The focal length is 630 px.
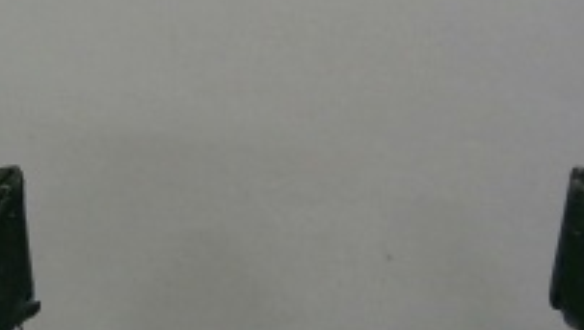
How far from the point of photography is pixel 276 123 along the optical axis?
0.168 metres

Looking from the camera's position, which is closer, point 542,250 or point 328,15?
point 542,250

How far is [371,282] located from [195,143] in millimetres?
56

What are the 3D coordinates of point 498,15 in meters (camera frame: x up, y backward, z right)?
(0.047, -0.204, 0.065)

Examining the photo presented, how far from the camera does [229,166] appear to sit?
6.18 inches

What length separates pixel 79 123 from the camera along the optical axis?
0.530 ft

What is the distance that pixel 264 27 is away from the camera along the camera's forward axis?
0.192m

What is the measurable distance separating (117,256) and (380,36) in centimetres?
10.4

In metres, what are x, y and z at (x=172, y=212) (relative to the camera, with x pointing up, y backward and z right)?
(-0.011, -0.147, -0.029)

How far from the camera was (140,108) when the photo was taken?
16.6cm

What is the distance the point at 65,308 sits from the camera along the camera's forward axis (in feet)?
0.423

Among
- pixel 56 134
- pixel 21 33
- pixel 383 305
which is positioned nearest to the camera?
pixel 383 305

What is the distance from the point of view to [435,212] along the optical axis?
0.154m

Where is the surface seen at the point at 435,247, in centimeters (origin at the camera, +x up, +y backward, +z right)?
(-1.9, -14.8, 3.2)

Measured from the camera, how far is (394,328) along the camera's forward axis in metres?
0.134

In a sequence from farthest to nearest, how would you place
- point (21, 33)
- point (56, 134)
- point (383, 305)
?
point (21, 33) → point (56, 134) → point (383, 305)

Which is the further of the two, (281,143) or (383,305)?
(281,143)

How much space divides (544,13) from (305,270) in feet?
0.406

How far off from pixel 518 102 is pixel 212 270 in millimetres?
99

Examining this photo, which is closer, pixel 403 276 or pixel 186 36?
pixel 403 276

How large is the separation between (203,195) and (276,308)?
3.4 cm

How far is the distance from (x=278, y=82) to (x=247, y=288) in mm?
65

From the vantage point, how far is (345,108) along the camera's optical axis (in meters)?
0.173
